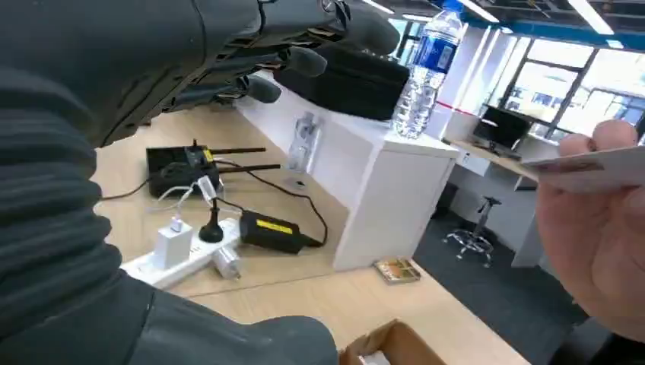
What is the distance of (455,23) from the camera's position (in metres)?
0.521

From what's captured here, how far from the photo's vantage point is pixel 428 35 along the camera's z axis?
526mm

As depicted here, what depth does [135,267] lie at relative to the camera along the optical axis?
418 mm
